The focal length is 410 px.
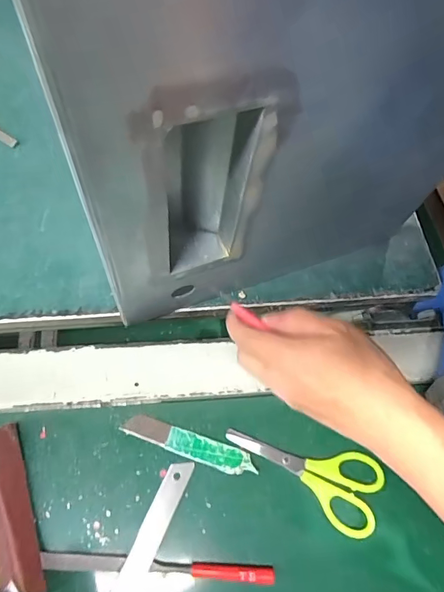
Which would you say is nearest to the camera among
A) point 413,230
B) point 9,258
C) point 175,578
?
point 175,578

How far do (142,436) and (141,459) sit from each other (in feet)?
0.058

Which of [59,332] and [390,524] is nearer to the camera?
[390,524]

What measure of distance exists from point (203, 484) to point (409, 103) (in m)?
0.306

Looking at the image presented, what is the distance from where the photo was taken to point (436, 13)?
0.179 metres

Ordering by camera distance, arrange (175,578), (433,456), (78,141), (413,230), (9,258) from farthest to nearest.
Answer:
(413,230), (9,258), (175,578), (433,456), (78,141)

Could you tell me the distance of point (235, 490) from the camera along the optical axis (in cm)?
33.0

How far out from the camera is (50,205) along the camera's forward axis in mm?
425

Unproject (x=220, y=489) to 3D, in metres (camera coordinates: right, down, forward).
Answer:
(-0.001, 0.153, 0.329)

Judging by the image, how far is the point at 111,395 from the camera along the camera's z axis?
13.56 inches

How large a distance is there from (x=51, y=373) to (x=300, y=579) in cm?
25.0

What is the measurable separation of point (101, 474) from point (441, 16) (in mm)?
363

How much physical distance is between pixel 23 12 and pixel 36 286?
1.001ft

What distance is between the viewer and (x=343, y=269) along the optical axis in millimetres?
436

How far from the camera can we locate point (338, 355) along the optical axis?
0.226 m

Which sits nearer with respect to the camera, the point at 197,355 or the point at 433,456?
the point at 433,456

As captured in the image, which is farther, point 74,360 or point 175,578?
point 74,360

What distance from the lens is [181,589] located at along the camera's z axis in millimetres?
301

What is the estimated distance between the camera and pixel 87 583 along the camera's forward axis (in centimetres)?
29.7

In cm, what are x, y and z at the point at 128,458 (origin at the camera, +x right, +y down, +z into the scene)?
(-7.6, 13.0, 33.3)

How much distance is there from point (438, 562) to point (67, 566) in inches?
10.98

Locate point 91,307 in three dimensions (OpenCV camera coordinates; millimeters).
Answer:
(-125, 10, 389)

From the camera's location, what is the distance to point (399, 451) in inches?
8.66
